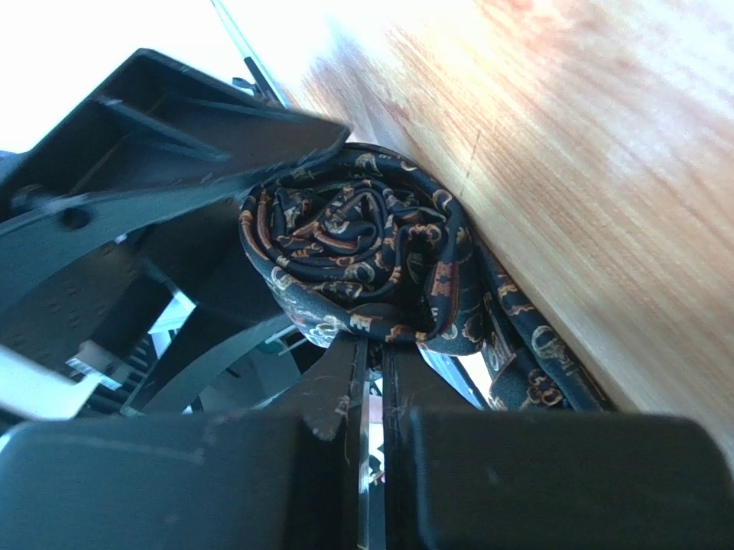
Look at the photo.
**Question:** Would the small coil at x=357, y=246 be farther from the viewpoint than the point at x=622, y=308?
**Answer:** Yep.

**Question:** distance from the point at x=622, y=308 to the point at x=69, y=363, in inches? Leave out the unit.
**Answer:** 7.2

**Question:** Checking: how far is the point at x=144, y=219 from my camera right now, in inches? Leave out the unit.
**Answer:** 5.8

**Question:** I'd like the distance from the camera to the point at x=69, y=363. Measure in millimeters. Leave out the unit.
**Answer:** 180

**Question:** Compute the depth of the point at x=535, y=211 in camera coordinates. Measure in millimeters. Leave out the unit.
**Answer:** 85

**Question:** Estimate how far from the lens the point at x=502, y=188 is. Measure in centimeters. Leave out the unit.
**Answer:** 9.3

